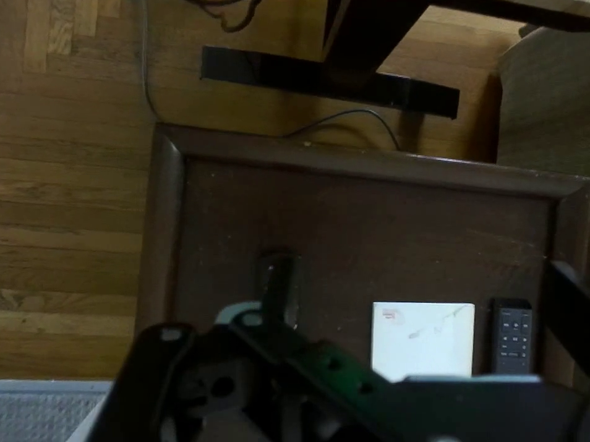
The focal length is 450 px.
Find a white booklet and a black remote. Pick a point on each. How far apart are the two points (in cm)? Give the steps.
White booklet: pixel (422, 332), depth ≈ 53.5 cm
Black remote: pixel (513, 313), depth ≈ 53.9 cm
Difference across the image ≈ 11.1 cm
Depth difference = 53.9 - 53.5 = 0.4 cm
Distance = √(difference across the image² + depth difference²) = √(11.1² + 0.4²) = 11.1 cm
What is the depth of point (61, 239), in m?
1.156
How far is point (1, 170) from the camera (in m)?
1.129
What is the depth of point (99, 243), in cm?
116.5
